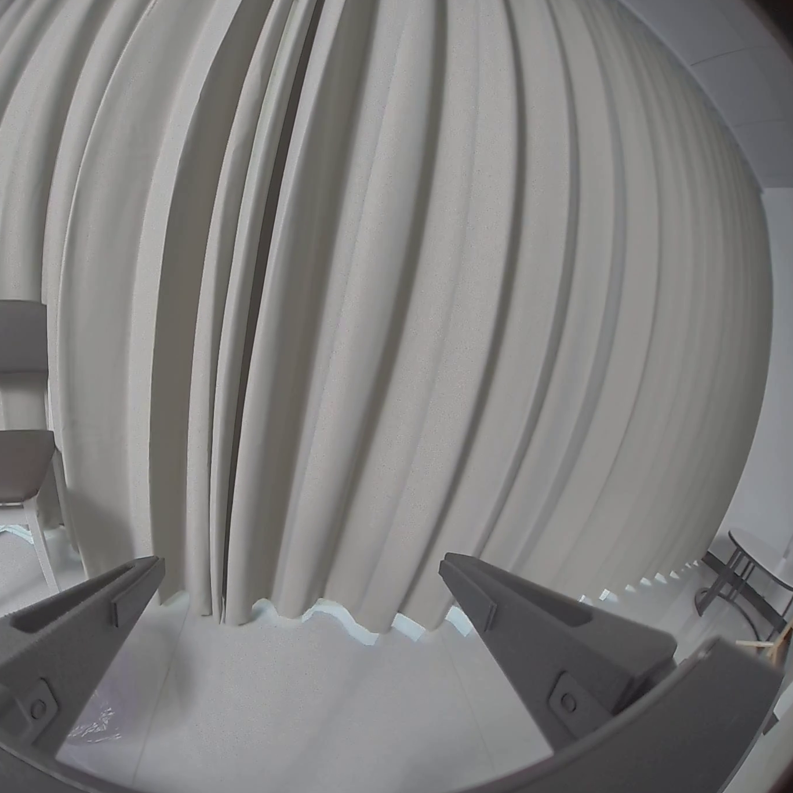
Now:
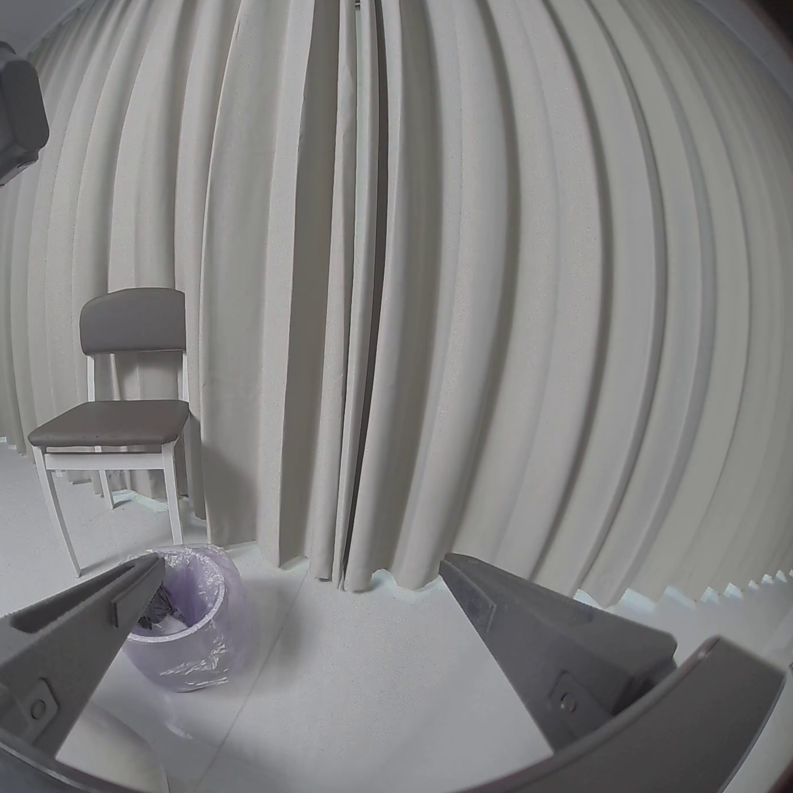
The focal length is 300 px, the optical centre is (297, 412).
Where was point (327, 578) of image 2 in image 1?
[208, 614]
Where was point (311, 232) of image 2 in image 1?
[181, 266]
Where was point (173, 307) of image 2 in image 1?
[36, 325]
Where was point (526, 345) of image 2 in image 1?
[401, 400]
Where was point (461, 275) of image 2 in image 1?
[340, 329]
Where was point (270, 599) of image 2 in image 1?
[154, 640]
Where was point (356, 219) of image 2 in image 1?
[230, 260]
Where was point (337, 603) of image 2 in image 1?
[220, 637]
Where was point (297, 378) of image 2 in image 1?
[162, 427]
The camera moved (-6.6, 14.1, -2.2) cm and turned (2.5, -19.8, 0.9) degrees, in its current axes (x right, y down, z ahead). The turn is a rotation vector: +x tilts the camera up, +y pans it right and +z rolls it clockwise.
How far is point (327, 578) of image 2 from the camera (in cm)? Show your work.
Match in image 1: (208, 614)
Lens distortion: too large to triangulate
Depth ≈ 77.6 cm
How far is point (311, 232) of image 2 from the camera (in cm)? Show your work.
Match in image 1: (181, 266)
Lens distortion: too large to triangulate
Depth ≈ 59.9 cm
